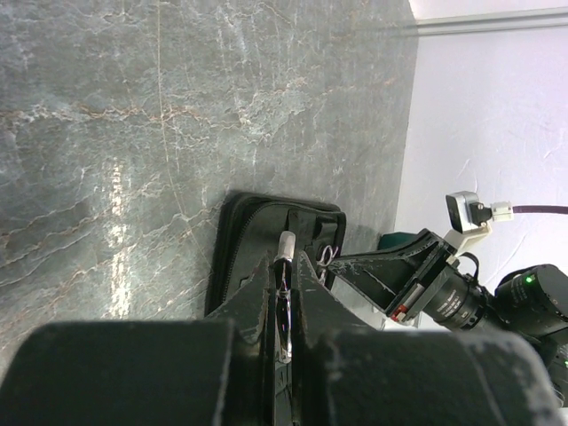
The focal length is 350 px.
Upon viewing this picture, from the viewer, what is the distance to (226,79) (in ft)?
0.649

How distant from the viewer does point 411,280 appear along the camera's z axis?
36.2 centimetres

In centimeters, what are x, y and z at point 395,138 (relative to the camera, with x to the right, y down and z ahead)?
(21.0, -14.9, 68.7)

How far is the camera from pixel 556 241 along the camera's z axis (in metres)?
0.735

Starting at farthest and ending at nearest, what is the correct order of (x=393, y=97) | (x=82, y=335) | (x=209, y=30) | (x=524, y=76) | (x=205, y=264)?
(x=524, y=76), (x=393, y=97), (x=205, y=264), (x=209, y=30), (x=82, y=335)

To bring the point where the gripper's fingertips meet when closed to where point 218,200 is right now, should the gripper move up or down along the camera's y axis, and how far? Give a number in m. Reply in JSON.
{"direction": "up", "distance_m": 0.027}

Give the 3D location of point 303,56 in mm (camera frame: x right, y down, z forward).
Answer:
(12, -128, 280)

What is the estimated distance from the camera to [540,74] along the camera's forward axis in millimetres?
716

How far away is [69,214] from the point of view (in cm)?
12.9

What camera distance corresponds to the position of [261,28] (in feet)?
0.726

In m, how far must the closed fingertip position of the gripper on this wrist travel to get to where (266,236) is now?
0.098

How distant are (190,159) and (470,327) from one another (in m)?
0.168

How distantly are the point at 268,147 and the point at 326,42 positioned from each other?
0.442 ft

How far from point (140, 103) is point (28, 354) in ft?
0.451

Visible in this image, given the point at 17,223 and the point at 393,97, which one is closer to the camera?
the point at 17,223

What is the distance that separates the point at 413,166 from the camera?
838 millimetres

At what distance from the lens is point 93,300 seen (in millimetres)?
143

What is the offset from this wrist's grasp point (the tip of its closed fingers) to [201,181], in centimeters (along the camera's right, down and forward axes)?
(-4.7, -3.7, 4.3)

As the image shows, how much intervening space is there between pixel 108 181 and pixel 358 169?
1.238ft

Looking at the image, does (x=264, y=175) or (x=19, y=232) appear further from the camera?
(x=264, y=175)

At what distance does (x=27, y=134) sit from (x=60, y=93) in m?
0.018

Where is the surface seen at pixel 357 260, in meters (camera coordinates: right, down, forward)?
(0.073, 0.049, 0.372)

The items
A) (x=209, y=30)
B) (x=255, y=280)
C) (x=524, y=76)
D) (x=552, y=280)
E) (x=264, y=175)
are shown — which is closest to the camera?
(x=255, y=280)

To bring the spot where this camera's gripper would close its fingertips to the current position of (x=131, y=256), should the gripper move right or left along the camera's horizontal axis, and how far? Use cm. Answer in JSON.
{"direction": "left", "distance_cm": 7.0}

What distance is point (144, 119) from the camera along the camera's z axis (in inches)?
5.99

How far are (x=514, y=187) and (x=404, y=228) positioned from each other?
0.828ft

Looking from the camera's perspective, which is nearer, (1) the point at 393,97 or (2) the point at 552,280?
(2) the point at 552,280
